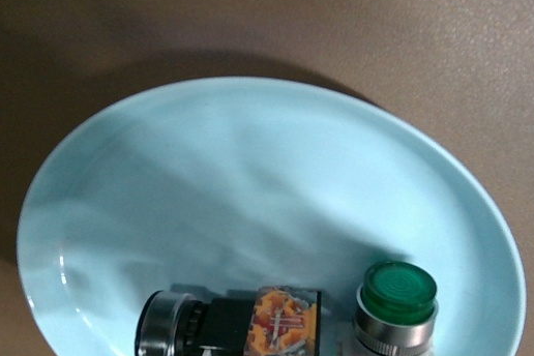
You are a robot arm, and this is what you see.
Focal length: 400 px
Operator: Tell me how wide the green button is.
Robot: 0.022 m
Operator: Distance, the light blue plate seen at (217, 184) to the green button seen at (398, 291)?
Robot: 0.069 m
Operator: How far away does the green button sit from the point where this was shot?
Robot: 0.130 m
